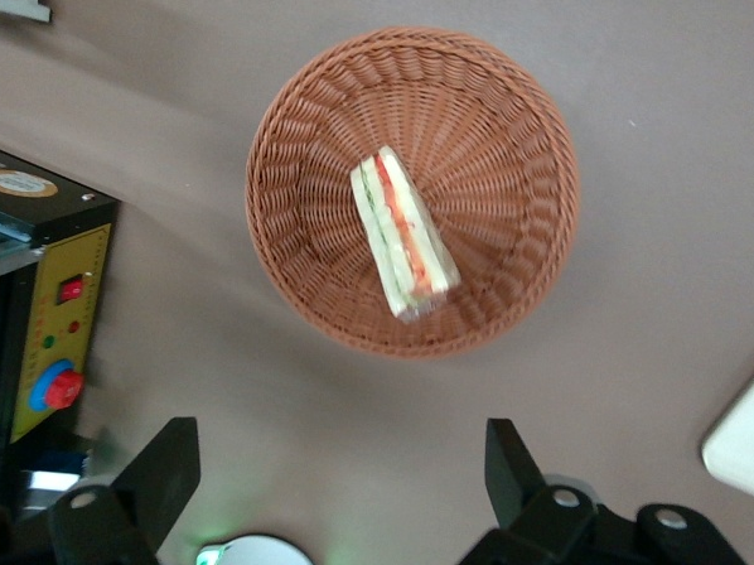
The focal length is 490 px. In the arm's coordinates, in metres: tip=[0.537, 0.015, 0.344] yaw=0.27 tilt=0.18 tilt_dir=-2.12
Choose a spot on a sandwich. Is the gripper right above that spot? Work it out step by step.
Sandwich: pixel (404, 232)
Going straight down, the gripper lands at: (405, 248)
Offset right in the picture ≈ -0.001 m
Offset up in the picture ≈ 0.011 m
Picture right, in the arm's axes = (cos(yaw), sin(yaw)) = (cos(0.27), sin(0.27)) = (0.964, 0.267)
Picture up, in the arm's axes = (-sin(yaw), cos(yaw)) = (-0.267, 0.964)
Move = offset right × picture right + offset up × picture up = -0.001 × (0.964, 0.267) + 0.011 × (-0.267, 0.964) = (-0.004, 0.010) m
Target = tip + move = (0.537, 0.015) + (-0.004, 0.010) = (0.533, 0.025) m
Distance to move = √((-0.004)² + 0.010²) = 0.011 m
Lined up (within 0.02 m)? 0.011 < 0.02, so yes
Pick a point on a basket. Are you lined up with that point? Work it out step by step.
Basket: pixel (293, 136)
Going straight down, the gripper lands at: (405, 248)
Offset right in the picture ≈ -0.109 m
Offset up in the picture ≈ 0.087 m
Picture right, in the arm's axes = (cos(yaw), sin(yaw)) = (cos(0.27), sin(0.27)) = (0.964, 0.267)
Picture up, in the arm's axes = (-sin(yaw), cos(yaw)) = (-0.267, 0.964)
Move = offset right × picture right + offset up × picture up = -0.109 × (0.964, 0.267) + 0.087 × (-0.267, 0.964) = (-0.128, 0.055) m
Target = tip + move = (0.537, 0.015) + (-0.128, 0.055) = (0.409, 0.070) m
Distance to move = √((-0.128)² + 0.055²) = 0.139 m
Lined up (within 0.02 m)? 0.139 ≥ 0.02, so no
